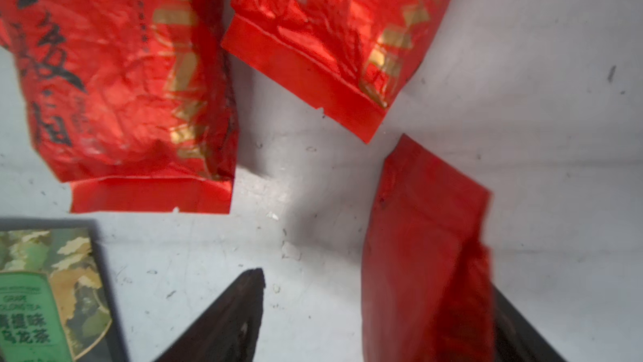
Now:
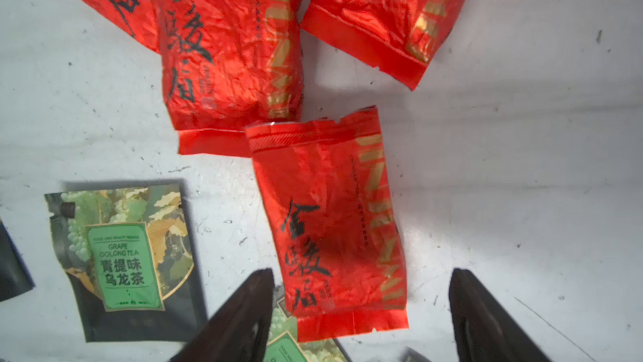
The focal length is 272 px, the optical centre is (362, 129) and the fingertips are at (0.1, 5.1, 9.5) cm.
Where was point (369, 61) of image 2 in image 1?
[311, 100]
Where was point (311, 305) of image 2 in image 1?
out of view
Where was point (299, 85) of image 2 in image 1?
[225, 112]
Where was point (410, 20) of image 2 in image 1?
[362, 52]
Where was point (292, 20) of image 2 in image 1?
[197, 27]
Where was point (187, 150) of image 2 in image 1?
[82, 207]
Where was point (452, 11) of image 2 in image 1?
[421, 41]
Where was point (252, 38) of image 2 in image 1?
[138, 54]
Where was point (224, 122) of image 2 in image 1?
[123, 168]
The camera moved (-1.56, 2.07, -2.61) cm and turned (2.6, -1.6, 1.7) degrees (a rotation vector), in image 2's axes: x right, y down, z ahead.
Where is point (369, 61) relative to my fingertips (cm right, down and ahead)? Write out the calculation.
Match in image 1: (311, 100)
Lens distortion: small
With the camera's turn undone = (311, 100) rotated by (-2.6, 1.6, -1.7) degrees = (318, 114)
Disparity in y = 114 - 61 = 53 px
Pixels from centre = 114 - 129 = -15 px
Depth = (focal length * move down - pixels from centre * move ahead) / disparity = (272 * 2.07 - (-15) * (-2.61)) / 53 = (563.04 - 39.15) / 53 = 523.89 / 53 = 9.9 cm
Right of the camera: about 0.3 cm
Down from the camera: about -2.3 cm
Offset = (right, down, depth) - fingertips = (0.3, -2.3, 9.9) - (0.1, 5.1, 9.5) = (0.2, -7.4, 0.4) cm
Between the fingers? no
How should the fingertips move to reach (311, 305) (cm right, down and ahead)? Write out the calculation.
Match in image 1: out of view, so can't triangulate
Depth: about 10.5 cm
Right of the camera: about -2.0 cm
Down from the camera: about 6.3 cm
Offset = (right, down, depth) - fingertips = (-2.0, 6.3, 10.5) - (0.1, 5.1, 9.5) = (-2.1, 1.2, 1.0) cm
Between the fingers? maybe
